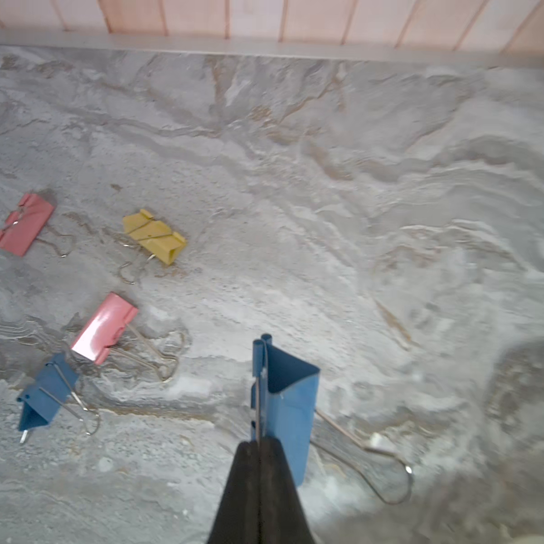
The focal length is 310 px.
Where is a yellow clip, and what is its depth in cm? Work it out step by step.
Location: (150, 231)
Endpoints: (129, 215), (178, 253)
Size in the image = √((178 − 129)² + (253 − 215)²) = 62 px
Physical size ≈ 5.1 cm
Distance = focal length × physical size / size in the image = 310 × 5.1 / 62 = 25.5 cm
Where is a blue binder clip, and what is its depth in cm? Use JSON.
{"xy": [44, 397], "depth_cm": 20.6}
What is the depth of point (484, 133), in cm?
32.8
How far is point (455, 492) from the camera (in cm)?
24.3
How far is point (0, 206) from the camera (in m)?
0.272
